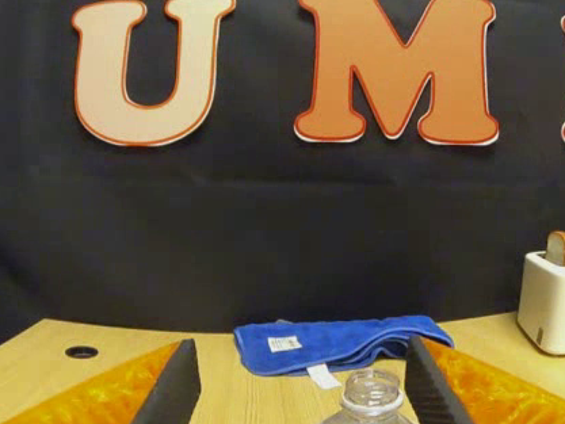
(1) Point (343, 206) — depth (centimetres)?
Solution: 70.7 cm
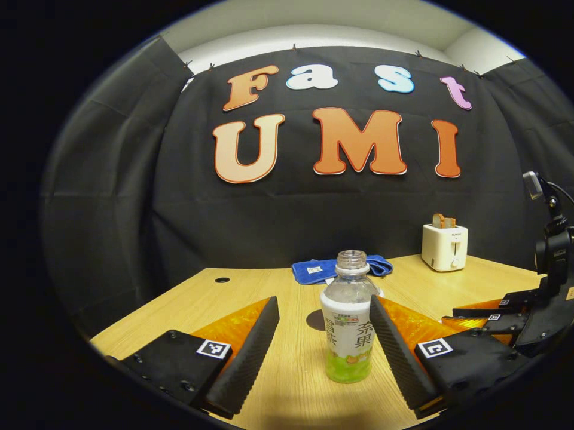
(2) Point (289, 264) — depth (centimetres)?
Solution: 72.5 cm
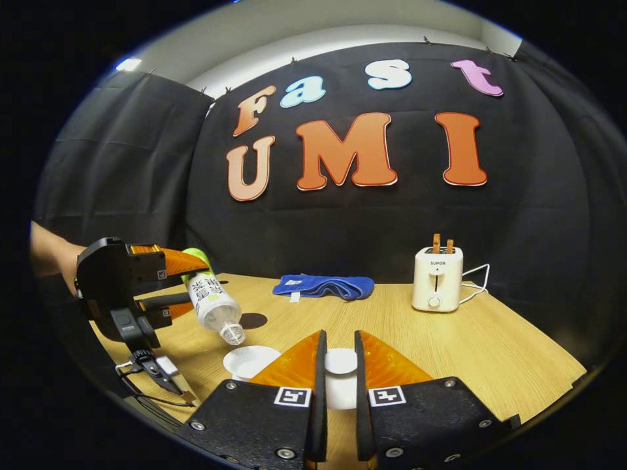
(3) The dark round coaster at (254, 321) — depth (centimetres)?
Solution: 46.2 cm
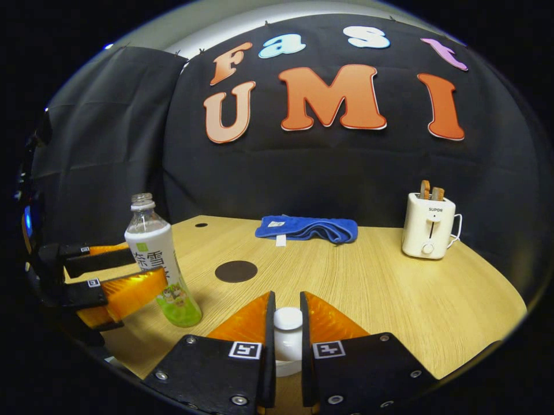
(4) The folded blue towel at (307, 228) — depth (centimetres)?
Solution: 57.0 cm
